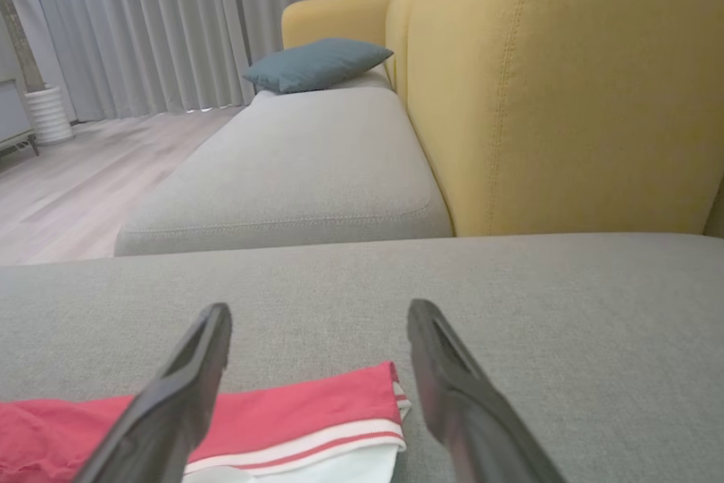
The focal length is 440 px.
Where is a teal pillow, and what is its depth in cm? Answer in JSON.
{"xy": [310, 67], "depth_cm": 163.8}
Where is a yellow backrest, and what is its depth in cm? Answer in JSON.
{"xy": [587, 31], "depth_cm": 45.8}
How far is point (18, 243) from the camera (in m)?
1.633
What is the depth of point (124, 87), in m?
3.771
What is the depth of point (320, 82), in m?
1.637
